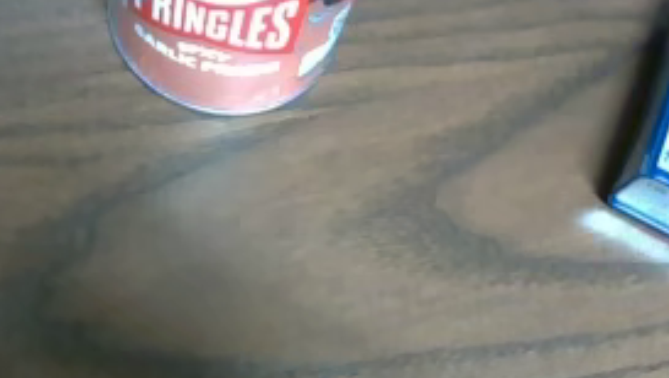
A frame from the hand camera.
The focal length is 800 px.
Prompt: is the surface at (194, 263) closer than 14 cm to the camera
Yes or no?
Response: no

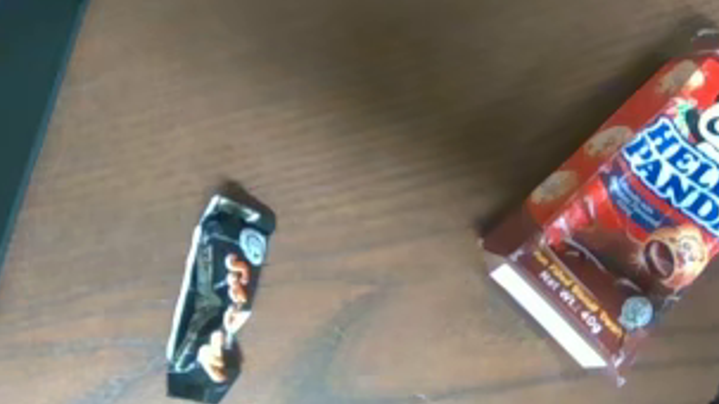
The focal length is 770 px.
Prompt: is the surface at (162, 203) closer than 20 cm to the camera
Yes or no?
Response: no

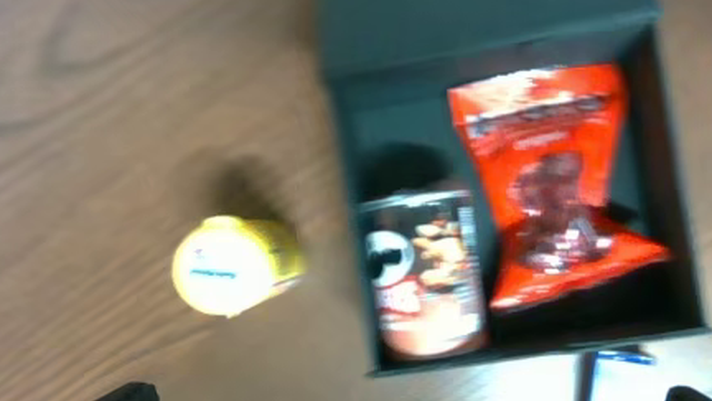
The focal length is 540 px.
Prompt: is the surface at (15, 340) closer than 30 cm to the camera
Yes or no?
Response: no

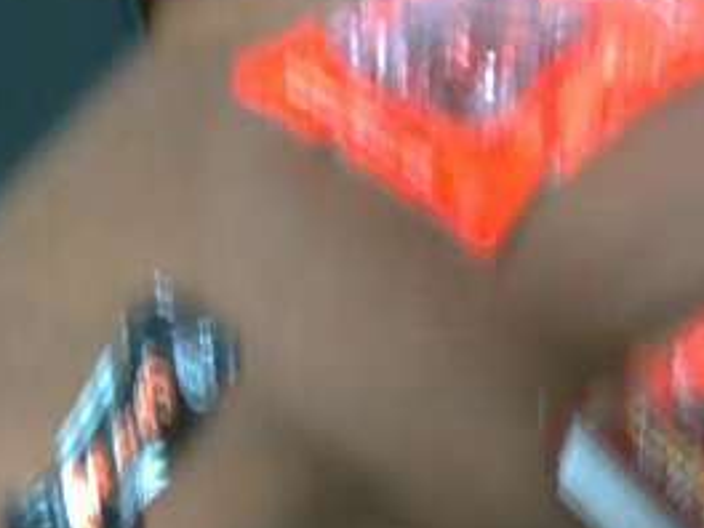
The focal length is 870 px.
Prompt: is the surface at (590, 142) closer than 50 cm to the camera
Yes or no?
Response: yes

